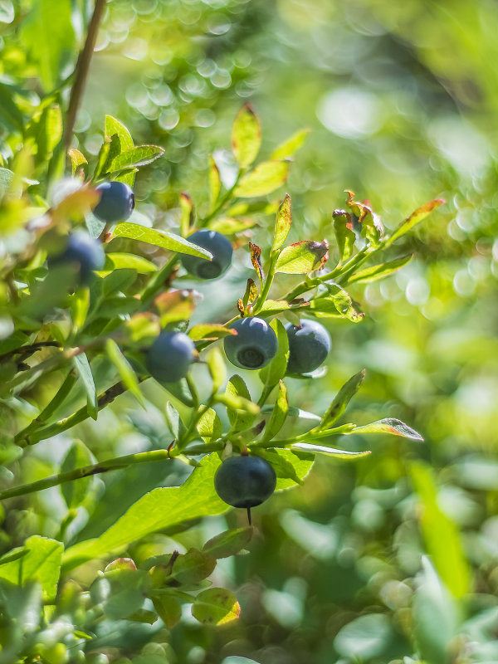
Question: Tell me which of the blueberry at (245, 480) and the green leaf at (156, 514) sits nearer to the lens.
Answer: blueberry

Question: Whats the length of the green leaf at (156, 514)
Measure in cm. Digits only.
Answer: 2.6

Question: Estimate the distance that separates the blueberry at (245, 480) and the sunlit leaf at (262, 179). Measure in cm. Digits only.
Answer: 4.3

